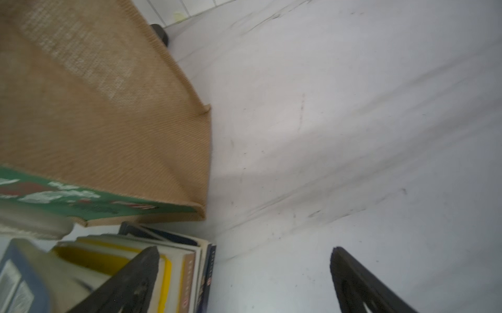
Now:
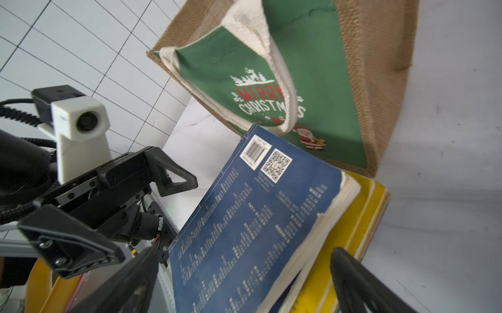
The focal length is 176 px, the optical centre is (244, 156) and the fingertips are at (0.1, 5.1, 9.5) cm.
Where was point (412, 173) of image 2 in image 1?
[228, 203]
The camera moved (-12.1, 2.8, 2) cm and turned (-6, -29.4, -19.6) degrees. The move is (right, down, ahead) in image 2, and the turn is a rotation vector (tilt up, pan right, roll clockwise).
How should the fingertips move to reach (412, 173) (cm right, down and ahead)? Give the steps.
Match in image 1: (228, 203)
Lens distortion: small
With the camera's turn undone = (228, 203) rotated by (6, 29.4, 19.6) degrees = (307, 194)
Shift in x = 307 - 412 = -105 px
Pixels from centre = 307 - 244 = 63 px
Depth = (focal length * move right - pixels from centre * move ahead) / shift = (176 * (-12.1) - 63 * 2) / (-105) = (-2129.6 - 126) / (-105) = -2255.6 / (-105) = 21.5 cm
Right of the camera ~ 20.7 cm
Down from the camera ~ 1.9 cm
From the fingertips = (right, down, depth) - fingertips = (20.7, 1.9, 21.5) - (0.1, 5.1, 9.5) = (20.6, -3.2, 12.0) cm
Between the fingers? no
